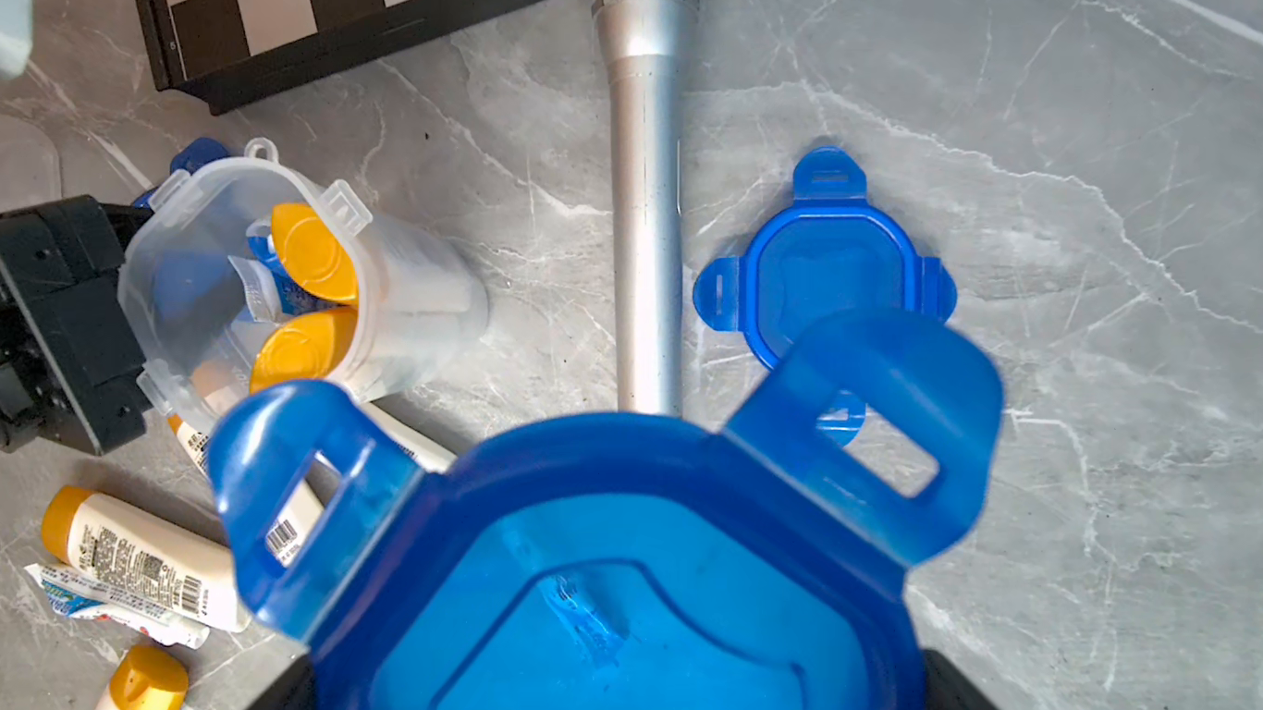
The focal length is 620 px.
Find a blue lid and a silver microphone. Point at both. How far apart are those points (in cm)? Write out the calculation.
Blue lid: pixel (832, 258), depth: about 29.3 cm
Silver microphone: pixel (647, 4), depth: about 26.9 cm
Offset in the image plane: about 13.3 cm
Depth offset = 29.3 - 26.9 = 2.4 cm
Straight-line distance = sqrt(offset in the image plane^2 + depth offset^2) = sqrt(13.3^2 + 2.4^2) = 13.5 cm
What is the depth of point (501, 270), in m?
0.326
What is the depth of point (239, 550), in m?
0.083
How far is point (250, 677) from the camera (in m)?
0.343
